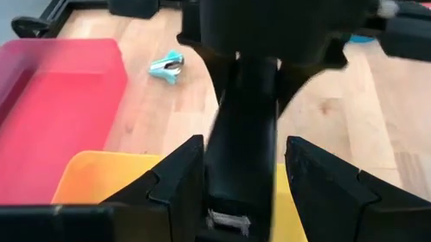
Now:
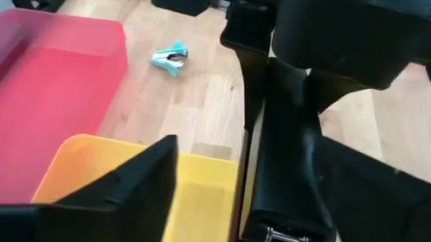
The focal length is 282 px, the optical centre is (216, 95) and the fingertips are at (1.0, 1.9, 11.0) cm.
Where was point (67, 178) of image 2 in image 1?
[76, 195]
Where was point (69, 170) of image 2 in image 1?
[77, 187]
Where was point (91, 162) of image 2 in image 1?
[98, 177]
